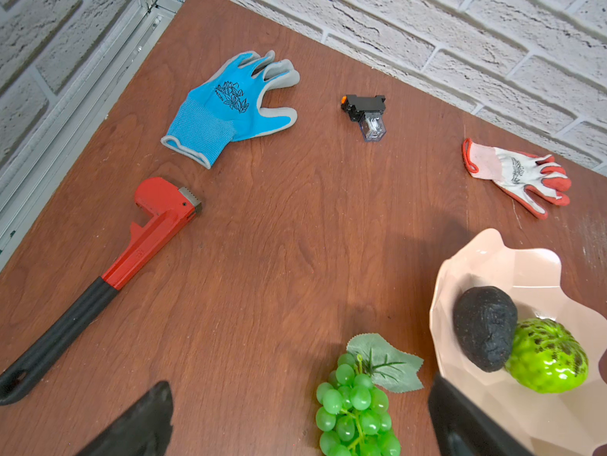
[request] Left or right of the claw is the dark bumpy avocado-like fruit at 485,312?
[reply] Right
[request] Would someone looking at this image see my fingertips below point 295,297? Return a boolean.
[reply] True
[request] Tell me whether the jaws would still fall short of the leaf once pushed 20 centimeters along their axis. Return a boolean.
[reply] False
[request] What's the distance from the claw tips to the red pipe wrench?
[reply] 24.7 centimeters
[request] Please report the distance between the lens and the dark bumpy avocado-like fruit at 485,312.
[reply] 29.8 centimeters
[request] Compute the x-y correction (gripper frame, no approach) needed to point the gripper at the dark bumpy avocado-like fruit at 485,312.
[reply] Right by 20.9 centimeters; down by 11.8 centimeters
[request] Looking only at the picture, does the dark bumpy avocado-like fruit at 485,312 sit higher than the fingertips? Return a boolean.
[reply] True
